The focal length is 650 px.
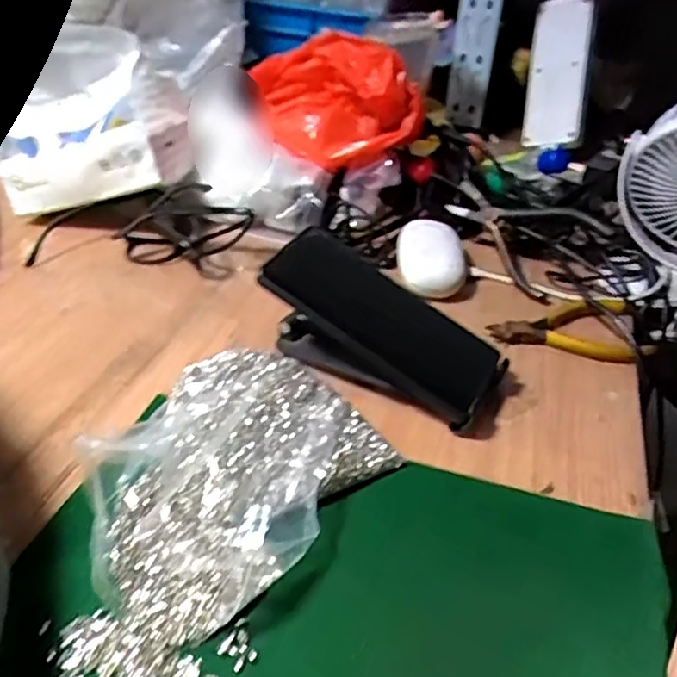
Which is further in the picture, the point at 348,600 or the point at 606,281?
the point at 606,281

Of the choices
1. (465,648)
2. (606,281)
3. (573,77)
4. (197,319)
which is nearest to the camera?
(465,648)

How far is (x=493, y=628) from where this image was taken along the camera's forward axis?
31.4cm

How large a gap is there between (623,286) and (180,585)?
1.447ft

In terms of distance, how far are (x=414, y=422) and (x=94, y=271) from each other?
30.4 centimetres

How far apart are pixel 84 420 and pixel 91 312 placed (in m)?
0.120

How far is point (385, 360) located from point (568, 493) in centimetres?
13.4

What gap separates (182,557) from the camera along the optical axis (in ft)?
1.068

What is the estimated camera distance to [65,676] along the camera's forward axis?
282 millimetres

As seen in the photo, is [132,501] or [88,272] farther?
[88,272]

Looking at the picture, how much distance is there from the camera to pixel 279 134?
66.3 centimetres

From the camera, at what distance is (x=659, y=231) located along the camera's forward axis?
2.005 ft

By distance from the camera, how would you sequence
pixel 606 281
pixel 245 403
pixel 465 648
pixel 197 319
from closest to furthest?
pixel 465 648 < pixel 245 403 < pixel 197 319 < pixel 606 281

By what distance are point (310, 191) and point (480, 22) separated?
0.381m

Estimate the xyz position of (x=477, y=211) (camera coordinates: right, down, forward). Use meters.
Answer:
(0.129, -0.118, 0.605)

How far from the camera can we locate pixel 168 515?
34.3 centimetres

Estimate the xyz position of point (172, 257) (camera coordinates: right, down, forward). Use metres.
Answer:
(-0.148, -0.072, 0.580)

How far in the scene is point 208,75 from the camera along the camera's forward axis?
66.6cm

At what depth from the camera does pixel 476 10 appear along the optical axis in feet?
2.643

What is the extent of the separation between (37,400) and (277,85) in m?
0.419

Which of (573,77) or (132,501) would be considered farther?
(573,77)

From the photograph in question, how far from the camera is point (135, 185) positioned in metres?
0.573

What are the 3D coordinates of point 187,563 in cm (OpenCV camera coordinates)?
(-7.5, 11.2, 32.3)
